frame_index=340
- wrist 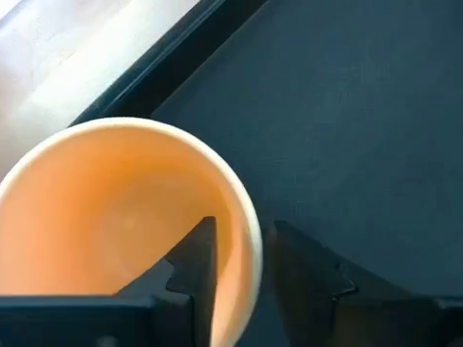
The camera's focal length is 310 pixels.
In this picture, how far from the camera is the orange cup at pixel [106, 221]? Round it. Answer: 6 in.
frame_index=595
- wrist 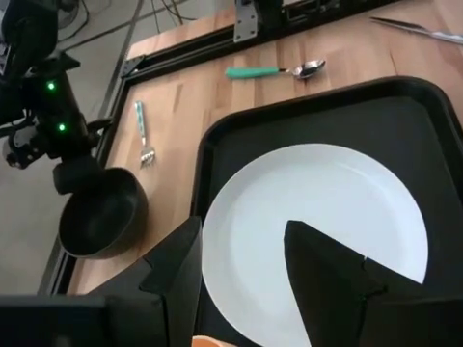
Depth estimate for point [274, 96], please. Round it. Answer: 24 in.
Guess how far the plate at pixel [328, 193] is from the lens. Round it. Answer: 17 in.
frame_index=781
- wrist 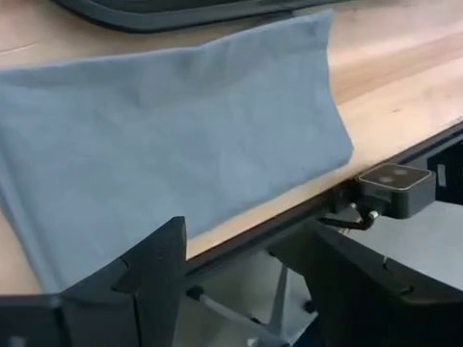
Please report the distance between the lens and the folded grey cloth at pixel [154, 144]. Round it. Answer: 8 in.
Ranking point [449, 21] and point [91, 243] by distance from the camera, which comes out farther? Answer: Point [449, 21].
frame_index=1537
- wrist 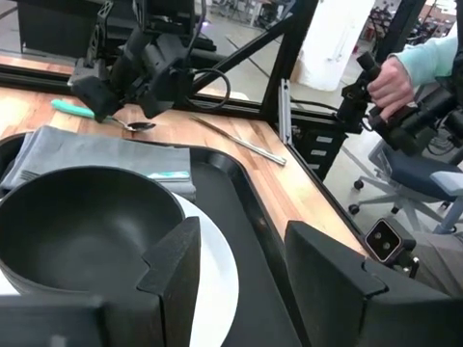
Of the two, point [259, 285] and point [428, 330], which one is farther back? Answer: Point [259, 285].
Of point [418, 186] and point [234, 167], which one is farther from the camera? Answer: Point [418, 186].
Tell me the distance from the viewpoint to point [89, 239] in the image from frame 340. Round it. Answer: 6 in.
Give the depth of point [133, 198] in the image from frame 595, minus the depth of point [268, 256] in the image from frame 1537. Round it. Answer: 5 in.
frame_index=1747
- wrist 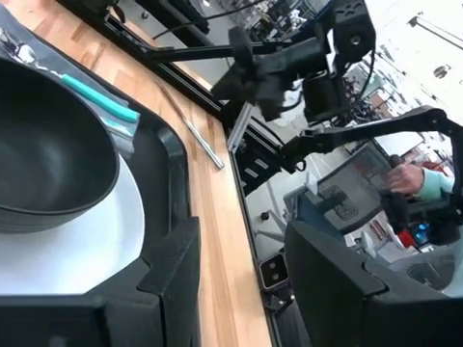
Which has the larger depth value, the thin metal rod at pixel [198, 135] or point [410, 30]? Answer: Point [410, 30].
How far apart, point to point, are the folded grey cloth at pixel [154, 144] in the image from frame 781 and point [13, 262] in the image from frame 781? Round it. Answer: 4 in.
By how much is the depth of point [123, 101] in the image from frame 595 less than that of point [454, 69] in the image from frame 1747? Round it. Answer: 172 in.
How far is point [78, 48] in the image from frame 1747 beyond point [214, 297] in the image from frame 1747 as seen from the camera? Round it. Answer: 6 in.
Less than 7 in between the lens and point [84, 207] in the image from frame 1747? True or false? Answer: False.
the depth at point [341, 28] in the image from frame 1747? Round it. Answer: 19 in.
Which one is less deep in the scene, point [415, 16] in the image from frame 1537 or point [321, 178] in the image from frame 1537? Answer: Point [415, 16] in the image from frame 1537.
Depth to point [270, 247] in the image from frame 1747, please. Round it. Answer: 93 in.
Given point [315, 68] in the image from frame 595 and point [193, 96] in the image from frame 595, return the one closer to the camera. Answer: Point [315, 68] in the image from frame 595.
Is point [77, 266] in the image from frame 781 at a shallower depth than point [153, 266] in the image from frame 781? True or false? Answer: False.
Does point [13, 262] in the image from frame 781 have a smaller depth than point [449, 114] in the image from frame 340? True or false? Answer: True.
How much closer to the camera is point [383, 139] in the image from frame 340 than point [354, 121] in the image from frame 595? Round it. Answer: 11 in.
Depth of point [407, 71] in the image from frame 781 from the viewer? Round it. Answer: 13 in.
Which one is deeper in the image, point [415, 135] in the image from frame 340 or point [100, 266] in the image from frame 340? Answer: Point [415, 135] in the image from frame 340.
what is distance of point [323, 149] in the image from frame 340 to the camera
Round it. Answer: 8 in.
